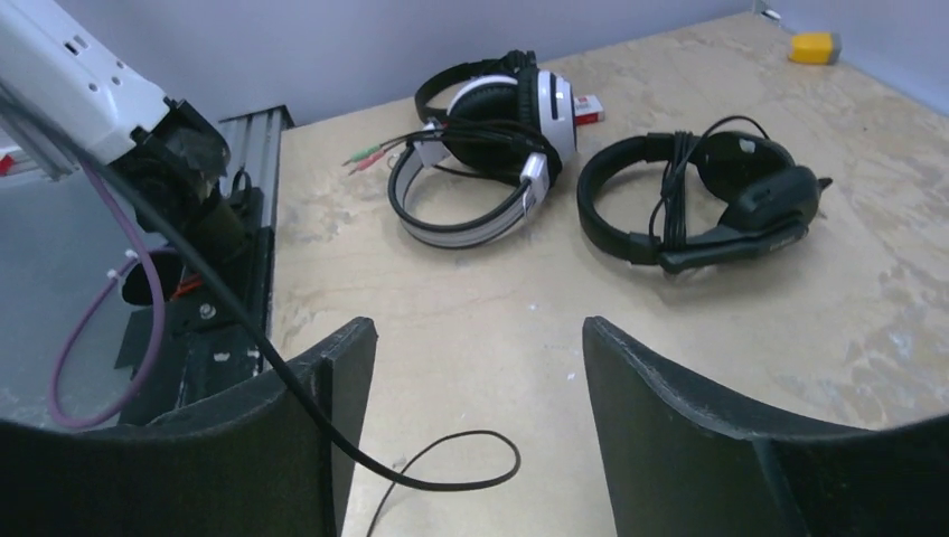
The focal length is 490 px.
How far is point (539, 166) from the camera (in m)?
0.443
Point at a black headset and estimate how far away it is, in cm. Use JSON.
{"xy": [769, 189], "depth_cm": 36.2}
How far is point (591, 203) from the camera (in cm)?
43.6
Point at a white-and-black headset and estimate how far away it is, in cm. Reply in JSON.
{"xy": [518, 94], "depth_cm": 45.6}
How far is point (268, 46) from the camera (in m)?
0.634
